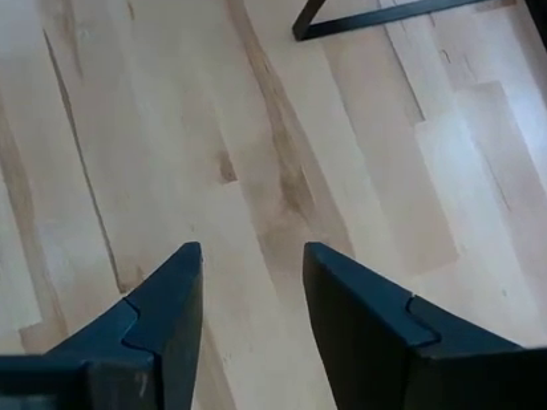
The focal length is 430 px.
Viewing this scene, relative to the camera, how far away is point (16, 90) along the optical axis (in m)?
0.234

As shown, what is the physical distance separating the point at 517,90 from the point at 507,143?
0.044 meters

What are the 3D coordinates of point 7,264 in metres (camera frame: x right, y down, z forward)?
(-0.145, 0.033, 0.220)

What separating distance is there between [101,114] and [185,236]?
0.089 metres

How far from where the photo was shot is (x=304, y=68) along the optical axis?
0.292 m

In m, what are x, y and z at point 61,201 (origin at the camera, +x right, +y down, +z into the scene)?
(-0.121, -0.002, 0.233)

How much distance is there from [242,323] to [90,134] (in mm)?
143

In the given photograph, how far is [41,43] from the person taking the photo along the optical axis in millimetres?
242

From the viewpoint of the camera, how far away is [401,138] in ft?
1.004

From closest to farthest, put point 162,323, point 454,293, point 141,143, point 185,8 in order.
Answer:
1. point 162,323
2. point 141,143
3. point 185,8
4. point 454,293

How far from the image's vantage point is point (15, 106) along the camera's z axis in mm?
233

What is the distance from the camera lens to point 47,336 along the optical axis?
22.1 centimetres

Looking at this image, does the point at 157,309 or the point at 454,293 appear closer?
the point at 157,309

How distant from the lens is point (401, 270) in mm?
291

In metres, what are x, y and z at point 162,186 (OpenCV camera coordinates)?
(-0.066, -0.011, 0.252)

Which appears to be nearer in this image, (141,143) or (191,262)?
(191,262)

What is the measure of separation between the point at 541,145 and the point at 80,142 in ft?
1.063

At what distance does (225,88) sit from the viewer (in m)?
0.273

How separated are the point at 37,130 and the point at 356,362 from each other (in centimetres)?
22.8

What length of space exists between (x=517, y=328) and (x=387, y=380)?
0.285 m

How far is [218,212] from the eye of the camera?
0.854 feet

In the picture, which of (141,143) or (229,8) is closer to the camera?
(141,143)

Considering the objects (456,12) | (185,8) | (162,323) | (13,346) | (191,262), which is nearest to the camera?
(162,323)
